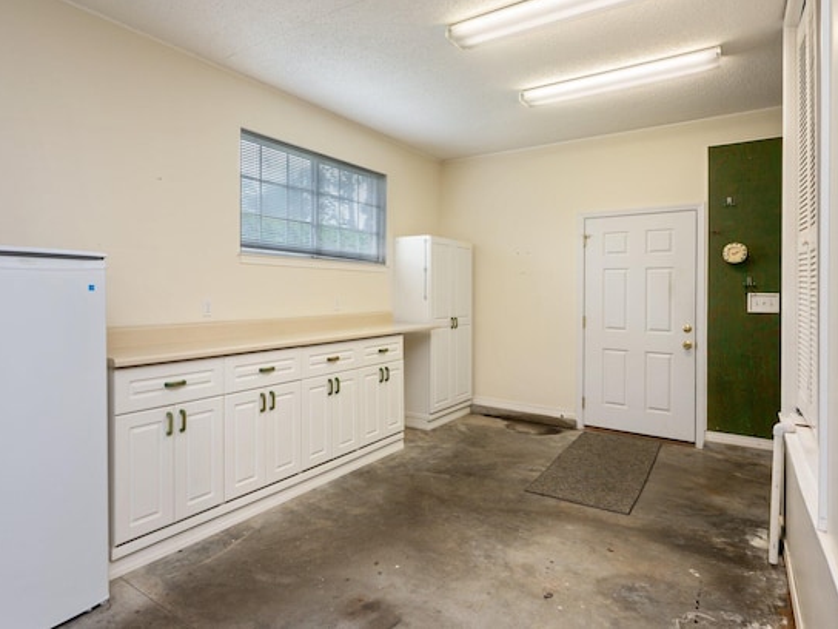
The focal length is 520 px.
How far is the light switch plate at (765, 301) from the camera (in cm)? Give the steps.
Opposite edges: (746, 303), (780, 303)
Actual size ≈ 28.0 cm
Size in pixels = 780 − 746 = 34 px
Depth = focal length × actual size ÷ size in pixels = 520 × 28.0 ÷ 34 = 428.2 cm
